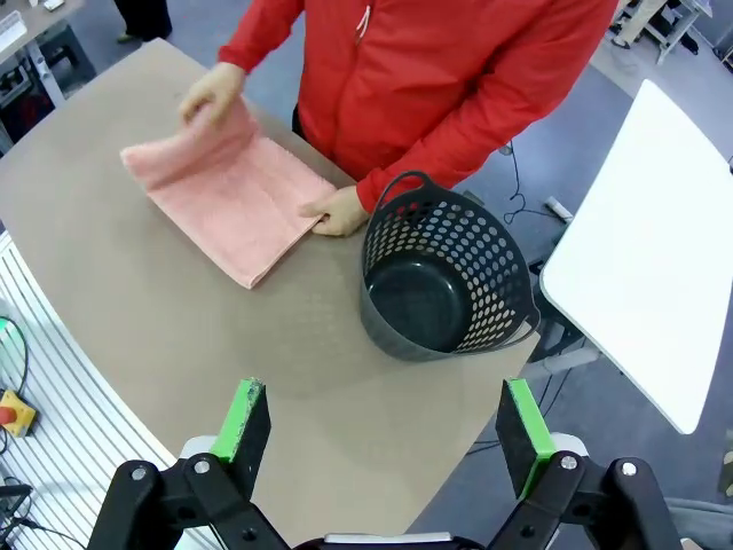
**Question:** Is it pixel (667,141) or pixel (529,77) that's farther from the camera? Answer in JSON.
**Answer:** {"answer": "pixel (667,141)"}

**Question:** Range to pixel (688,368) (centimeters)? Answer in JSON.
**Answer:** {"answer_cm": 80.0}

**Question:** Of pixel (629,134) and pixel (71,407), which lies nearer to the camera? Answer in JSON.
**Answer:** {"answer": "pixel (71,407)"}

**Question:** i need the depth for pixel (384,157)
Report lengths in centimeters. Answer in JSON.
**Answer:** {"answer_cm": 73.6}

